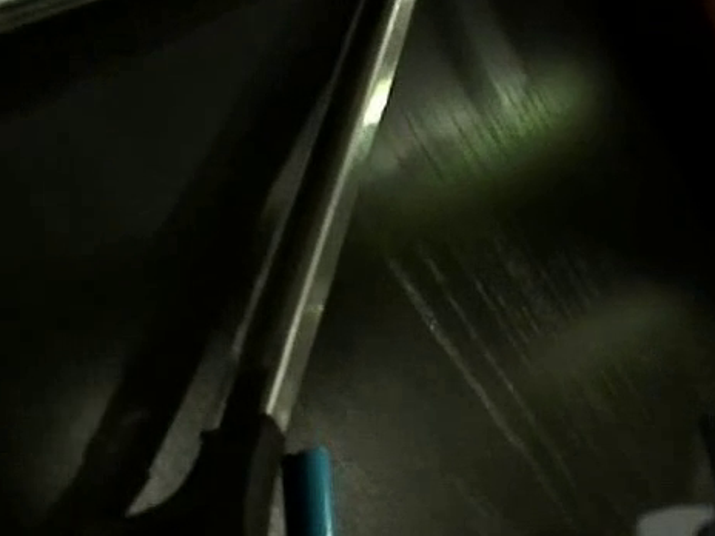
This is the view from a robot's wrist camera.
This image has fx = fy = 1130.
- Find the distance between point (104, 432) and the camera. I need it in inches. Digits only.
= 9.0
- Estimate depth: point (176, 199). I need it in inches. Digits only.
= 10.3
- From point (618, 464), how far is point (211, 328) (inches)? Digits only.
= 6.8
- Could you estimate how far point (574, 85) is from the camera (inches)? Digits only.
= 16.8
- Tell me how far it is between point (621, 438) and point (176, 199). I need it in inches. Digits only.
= 7.4
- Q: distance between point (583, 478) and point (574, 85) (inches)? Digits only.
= 6.2
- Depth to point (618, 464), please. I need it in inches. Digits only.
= 14.6
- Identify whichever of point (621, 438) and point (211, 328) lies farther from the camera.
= point (621, 438)
